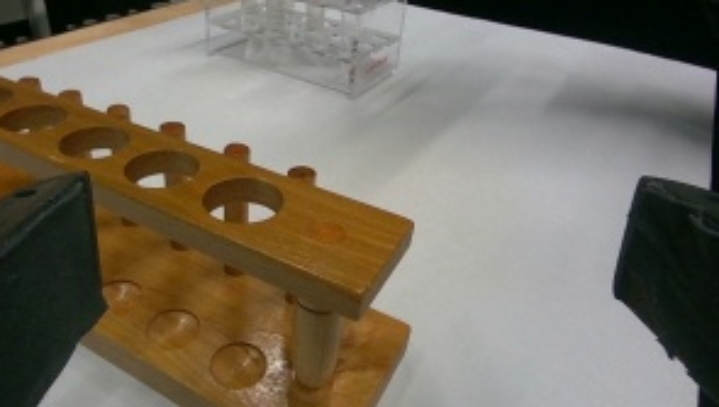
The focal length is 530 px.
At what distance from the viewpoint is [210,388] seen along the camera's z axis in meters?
0.18

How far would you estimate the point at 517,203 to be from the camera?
12.45 inches

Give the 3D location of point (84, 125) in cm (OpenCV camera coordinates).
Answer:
(-9.5, -2.7, 17.3)

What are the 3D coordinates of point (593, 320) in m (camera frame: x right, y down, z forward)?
(0.101, 0.051, 0.245)

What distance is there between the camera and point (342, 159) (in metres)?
0.34

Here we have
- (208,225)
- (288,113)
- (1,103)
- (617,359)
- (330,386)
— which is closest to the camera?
(208,225)

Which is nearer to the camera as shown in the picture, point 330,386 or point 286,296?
point 330,386

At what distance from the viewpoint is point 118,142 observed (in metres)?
0.17

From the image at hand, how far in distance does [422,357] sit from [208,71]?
31.9 cm

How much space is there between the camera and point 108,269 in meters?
0.21

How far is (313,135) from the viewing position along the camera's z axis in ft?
1.18

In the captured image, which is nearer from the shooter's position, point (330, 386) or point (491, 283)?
point (330, 386)

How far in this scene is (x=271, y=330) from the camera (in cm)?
20.0

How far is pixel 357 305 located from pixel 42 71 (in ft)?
1.34

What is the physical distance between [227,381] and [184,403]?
0.73 inches

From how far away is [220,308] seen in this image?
20.6 cm

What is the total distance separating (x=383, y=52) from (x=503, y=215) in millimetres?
196
